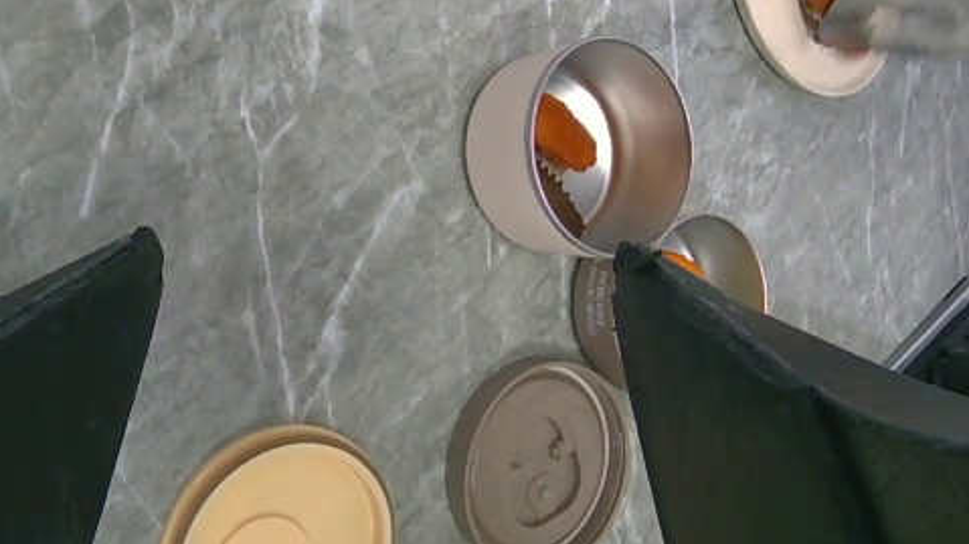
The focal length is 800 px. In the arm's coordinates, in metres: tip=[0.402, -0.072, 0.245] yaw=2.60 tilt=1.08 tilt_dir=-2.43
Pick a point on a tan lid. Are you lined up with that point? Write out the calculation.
Tan lid: pixel (278, 540)
Going straight down, the gripper lands at: (142, 250)
Error right in the picture ≈ 0.065 m
Error up in the picture ≈ -0.132 m
Picture right, in the arm's axes = (cos(yaw), sin(yaw)) = (cos(2.60), sin(2.60)) = (-0.857, 0.516)
Picture up, in the arm's axes = (-sin(yaw), cos(yaw)) = (-0.516, -0.857)
Move = error right · picture right + error up · picture up = 0.065 · (-0.857, 0.516) + (-0.132) · (-0.516, -0.857) = (0.012, 0.147) m
Goal = tip + move = (0.402, -0.072) + (0.012, 0.147) = (0.414, 0.075) m
Distance to move = √(0.012² + 0.147²) = 0.147 m
Lined up (within 0.02 m)? 0.147 ≥ 0.02, so no
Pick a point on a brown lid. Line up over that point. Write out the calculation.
Brown lid: pixel (537, 466)
Going straight down, the gripper lands at: (142, 250)
Error right in the picture ≈ 0.221 m
Error up in the picture ≈ -0.118 m
Picture right, in the arm's axes = (cos(yaw), sin(yaw)) = (cos(2.60), sin(2.60)) = (-0.857, 0.516)
Picture up, in the arm's axes = (-sin(yaw), cos(yaw)) = (-0.516, -0.857)
Move = error right · picture right + error up · picture up = 0.221 · (-0.857, 0.516) + (-0.118) · (-0.516, -0.857) = (-0.129, 0.215) m
Goal = tip + move = (0.402, -0.072) + (-0.129, 0.215) = (0.273, 0.143) m
Distance to move = √((-0.129)² + 0.215²) = 0.251 m
Lined up before moving (within 0.02 m)? 0.251 ≥ 0.02, so no
